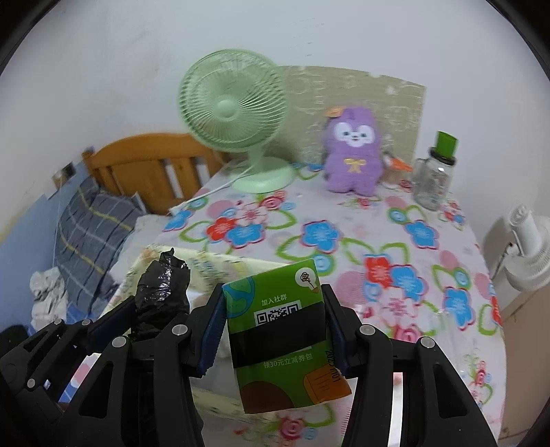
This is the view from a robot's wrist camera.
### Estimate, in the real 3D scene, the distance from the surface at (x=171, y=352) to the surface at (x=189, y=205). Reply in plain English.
They're about 18.4 inches apart.

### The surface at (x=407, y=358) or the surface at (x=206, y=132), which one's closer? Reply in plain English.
It's the surface at (x=407, y=358).

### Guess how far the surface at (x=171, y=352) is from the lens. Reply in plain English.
About 2.5 inches.

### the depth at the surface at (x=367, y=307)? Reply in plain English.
Maybe 10.7 inches.

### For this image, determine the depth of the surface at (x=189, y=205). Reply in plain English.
Close to 19.1 inches.

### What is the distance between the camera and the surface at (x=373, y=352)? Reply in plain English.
The camera is 2.4 inches from the surface at (x=373, y=352).

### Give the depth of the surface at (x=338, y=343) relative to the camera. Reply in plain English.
Somewhere near 3.0 inches.

